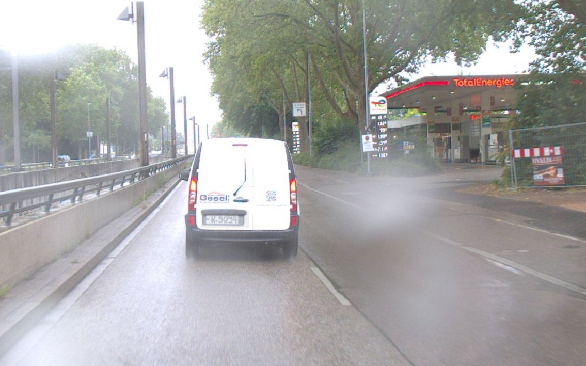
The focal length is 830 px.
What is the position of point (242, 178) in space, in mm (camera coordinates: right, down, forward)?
(-720, -56, 11930)

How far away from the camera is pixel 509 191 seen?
2801 centimetres

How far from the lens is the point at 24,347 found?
6702mm

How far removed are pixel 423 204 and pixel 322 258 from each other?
39.2 feet

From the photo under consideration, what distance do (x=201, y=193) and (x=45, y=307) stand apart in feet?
13.8

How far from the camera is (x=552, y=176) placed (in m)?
26.7

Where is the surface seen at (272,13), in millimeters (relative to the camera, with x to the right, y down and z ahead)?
(-1394, -11001, 56581)

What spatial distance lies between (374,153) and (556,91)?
832 inches

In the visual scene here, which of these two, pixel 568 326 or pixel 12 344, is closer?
pixel 12 344

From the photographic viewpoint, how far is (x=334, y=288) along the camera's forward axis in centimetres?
1016

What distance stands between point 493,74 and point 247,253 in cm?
4677

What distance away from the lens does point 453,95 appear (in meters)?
63.9

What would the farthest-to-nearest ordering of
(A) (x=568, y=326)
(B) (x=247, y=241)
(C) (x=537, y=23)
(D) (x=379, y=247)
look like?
(C) (x=537, y=23) → (D) (x=379, y=247) → (B) (x=247, y=241) → (A) (x=568, y=326)

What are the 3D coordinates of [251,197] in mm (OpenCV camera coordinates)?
(-593, 206, 11956)

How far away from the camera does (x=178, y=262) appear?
11.9 metres

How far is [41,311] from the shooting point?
302 inches

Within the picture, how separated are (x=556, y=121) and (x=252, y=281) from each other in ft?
61.8

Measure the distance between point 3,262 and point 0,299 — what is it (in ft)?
1.25

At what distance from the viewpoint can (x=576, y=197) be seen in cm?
2269

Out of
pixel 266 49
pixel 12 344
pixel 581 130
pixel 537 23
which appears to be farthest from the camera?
pixel 266 49

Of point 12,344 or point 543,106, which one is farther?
point 543,106

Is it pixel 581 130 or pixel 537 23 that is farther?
pixel 537 23

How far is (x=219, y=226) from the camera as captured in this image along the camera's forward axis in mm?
12004
